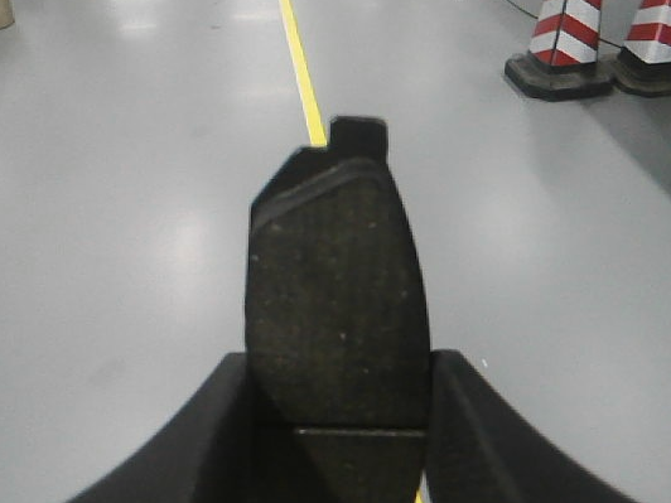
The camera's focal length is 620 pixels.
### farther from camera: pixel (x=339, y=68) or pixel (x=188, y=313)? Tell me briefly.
Pixel (x=339, y=68) is more distant.

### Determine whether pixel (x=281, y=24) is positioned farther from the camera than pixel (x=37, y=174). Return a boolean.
true

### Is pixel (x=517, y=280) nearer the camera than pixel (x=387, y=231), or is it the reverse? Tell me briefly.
Pixel (x=387, y=231) is closest.

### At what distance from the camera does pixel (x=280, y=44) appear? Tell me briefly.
Looks like 2.88 metres.

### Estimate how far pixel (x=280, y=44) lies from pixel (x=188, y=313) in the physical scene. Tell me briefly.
Just about 1.74 metres.

